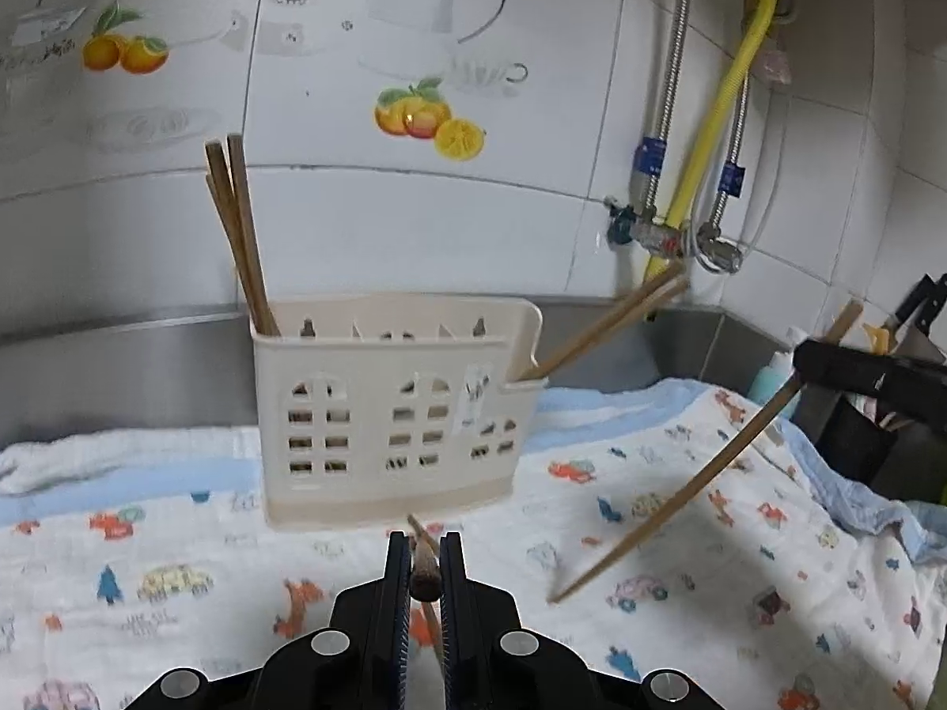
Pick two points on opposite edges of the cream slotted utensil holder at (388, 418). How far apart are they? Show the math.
Physical size: about 15.3 cm
Opposite edges: (395, 295), (404, 514)
Size in the image = sqrt((404 - 395)^2 + (514 - 295)^2) = 219 px
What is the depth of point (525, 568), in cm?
32.4
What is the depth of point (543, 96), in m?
0.36
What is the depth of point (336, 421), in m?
0.29
